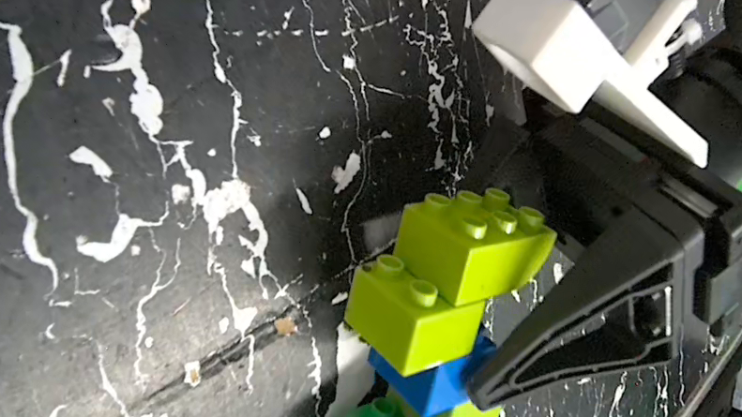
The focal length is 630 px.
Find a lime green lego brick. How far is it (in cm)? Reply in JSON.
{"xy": [474, 244], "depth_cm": 18.7}
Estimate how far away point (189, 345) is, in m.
0.184
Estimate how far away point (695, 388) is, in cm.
50.1
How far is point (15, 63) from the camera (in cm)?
14.5
